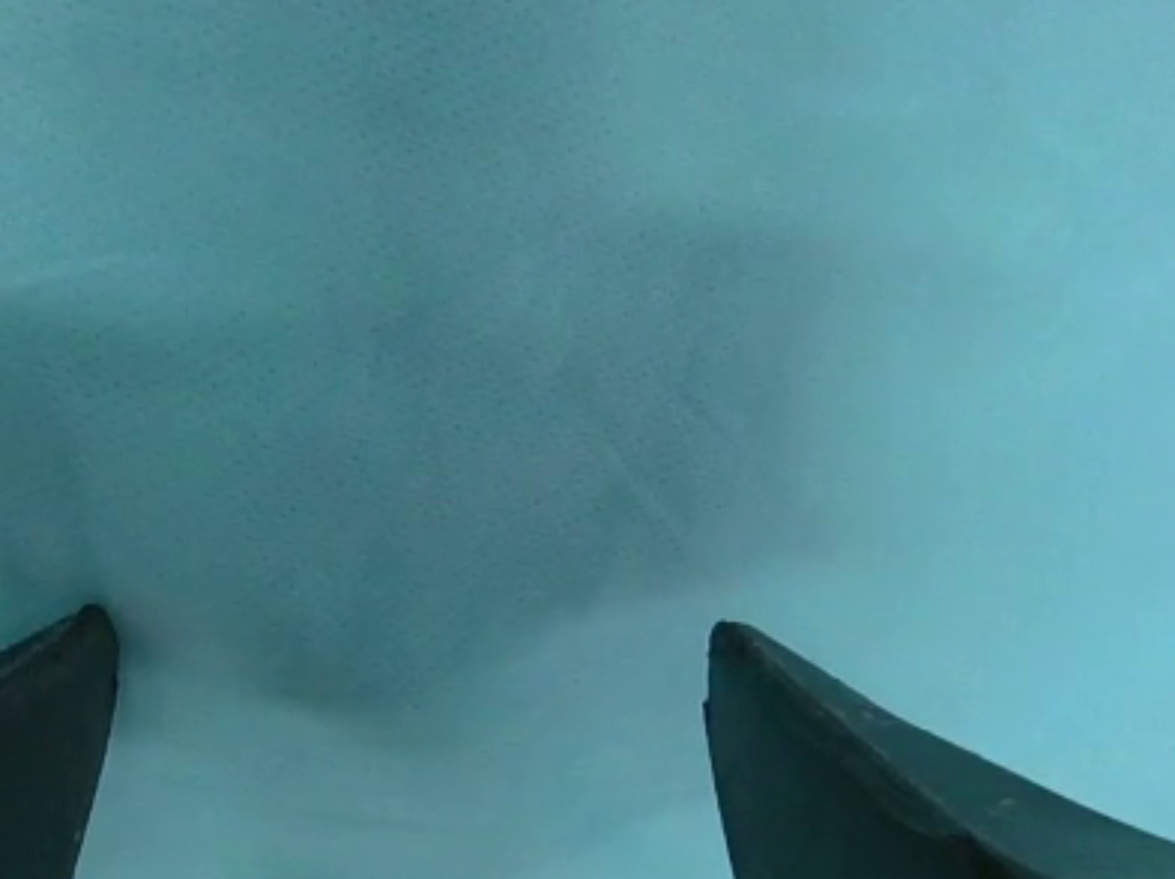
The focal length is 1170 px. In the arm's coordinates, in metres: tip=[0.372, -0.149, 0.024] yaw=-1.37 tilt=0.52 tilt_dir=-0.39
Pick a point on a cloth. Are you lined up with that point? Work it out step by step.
Cloth: pixel (443, 246)
Where the gripper would land: (377, 593)
Error right in the picture: about 0.009 m
Error up in the picture: about 0.048 m
Picture right, in the arm's axes = (cos(yaw), sin(yaw)) = (cos(-1.37), sin(-1.37)) = (0.199, -0.980)
Picture up, in the arm's axes = (-sin(yaw), cos(yaw)) = (0.980, 0.199)
Move = error right * picture right + error up * picture up = 0.009 * (0.199, -0.980) + 0.048 * (0.980, 0.199) = (0.049, 0.001) m
New position = tip + move = (0.372, -0.149) + (0.049, 0.001) = (0.421, -0.148) m
Distance to move = sqrt(0.049^2 + 0.001^2) = 0.049 m
Lined up (within 0.02 m)? 0.049 >= 0.02, so no
